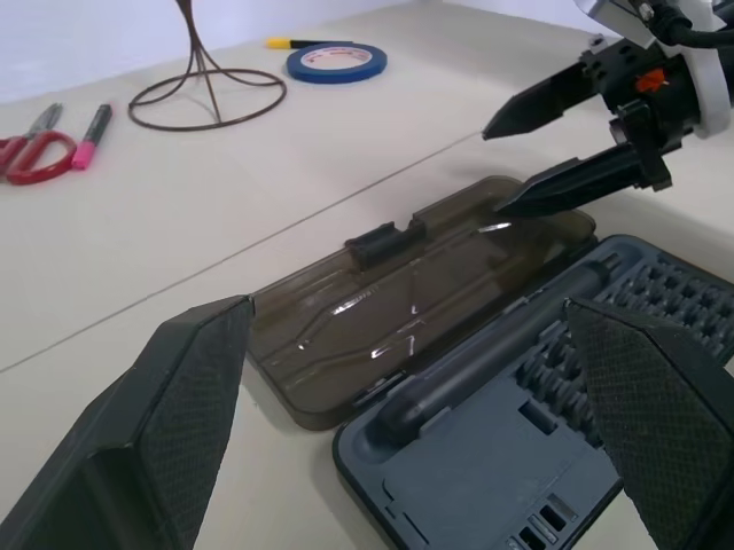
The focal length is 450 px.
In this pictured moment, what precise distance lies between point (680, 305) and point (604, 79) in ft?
0.408

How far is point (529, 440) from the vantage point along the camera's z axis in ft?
0.543

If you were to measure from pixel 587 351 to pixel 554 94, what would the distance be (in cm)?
24.2

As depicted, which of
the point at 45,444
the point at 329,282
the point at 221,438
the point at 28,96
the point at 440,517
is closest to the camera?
the point at 221,438

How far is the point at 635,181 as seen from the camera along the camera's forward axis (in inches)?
9.14

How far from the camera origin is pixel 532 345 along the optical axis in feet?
0.642

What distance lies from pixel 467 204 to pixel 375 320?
0.116 metres

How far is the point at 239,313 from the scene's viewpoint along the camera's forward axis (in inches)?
3.64

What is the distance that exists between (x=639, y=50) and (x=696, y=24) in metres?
0.036

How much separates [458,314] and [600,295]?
69 mm

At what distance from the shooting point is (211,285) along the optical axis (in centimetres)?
25.6

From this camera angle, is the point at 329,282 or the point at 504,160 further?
the point at 504,160

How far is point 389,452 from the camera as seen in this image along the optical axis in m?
0.164

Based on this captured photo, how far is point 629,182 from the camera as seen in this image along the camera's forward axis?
233 mm

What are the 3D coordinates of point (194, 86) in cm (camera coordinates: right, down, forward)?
(-19.1, -21.4, 50.0)

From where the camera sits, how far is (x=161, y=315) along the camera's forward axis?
0.789ft

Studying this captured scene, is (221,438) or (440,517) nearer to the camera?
(221,438)

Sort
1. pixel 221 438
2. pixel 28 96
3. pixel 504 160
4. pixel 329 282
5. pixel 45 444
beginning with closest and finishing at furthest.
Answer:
1. pixel 221 438
2. pixel 45 444
3. pixel 329 282
4. pixel 504 160
5. pixel 28 96

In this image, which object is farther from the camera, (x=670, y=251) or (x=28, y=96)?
(x=28, y=96)

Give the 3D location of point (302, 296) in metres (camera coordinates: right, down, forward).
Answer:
(-0.034, 0.009, 0.239)

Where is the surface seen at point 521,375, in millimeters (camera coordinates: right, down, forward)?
(64, 40, 186)

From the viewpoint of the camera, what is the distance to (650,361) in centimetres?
7.3

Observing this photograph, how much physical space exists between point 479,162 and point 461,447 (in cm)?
24.7
